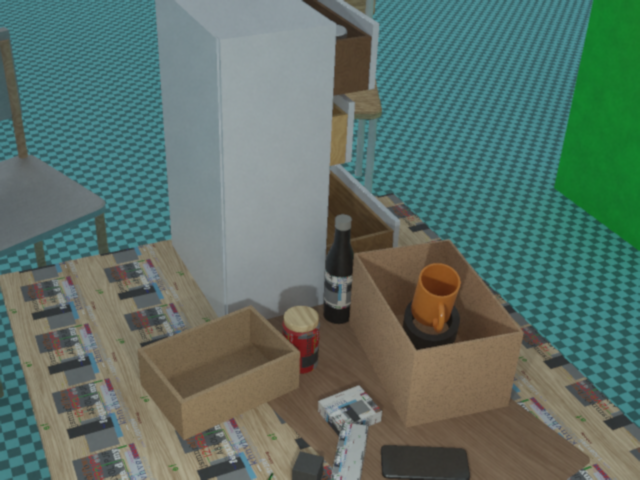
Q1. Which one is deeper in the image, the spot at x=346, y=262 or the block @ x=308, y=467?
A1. the spot at x=346, y=262

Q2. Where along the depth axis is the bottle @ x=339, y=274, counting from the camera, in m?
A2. roughly 1.68 metres

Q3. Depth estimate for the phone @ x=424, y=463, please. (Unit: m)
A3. roughly 1.43 metres

